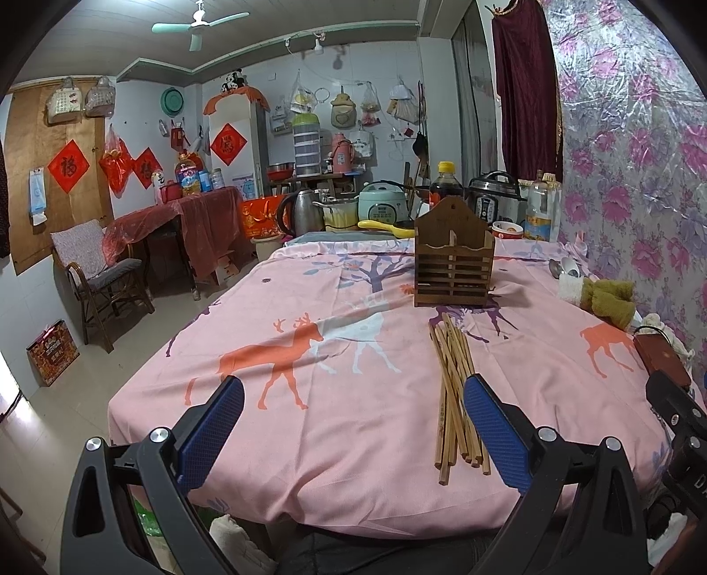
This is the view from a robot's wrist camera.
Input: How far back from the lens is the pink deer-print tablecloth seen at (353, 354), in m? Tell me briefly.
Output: Depth: 0.38 m.
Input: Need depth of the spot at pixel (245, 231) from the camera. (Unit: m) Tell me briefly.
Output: The camera is 2.16 m from the spot at pixel (245, 231).
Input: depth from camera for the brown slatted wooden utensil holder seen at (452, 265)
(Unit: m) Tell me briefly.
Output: Somewhere near 0.46 m.
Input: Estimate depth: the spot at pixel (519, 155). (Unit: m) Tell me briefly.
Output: The spot at pixel (519, 155) sits about 0.98 m away.
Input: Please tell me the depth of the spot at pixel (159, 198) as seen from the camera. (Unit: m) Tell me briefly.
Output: About 1.39 m.
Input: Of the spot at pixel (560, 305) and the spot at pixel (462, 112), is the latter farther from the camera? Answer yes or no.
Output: yes
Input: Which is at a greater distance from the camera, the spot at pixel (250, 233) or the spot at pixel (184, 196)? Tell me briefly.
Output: The spot at pixel (250, 233) sits farther back.
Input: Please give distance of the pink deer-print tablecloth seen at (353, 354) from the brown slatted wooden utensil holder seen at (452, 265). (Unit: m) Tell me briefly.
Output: Somewhere around 0.24 m.
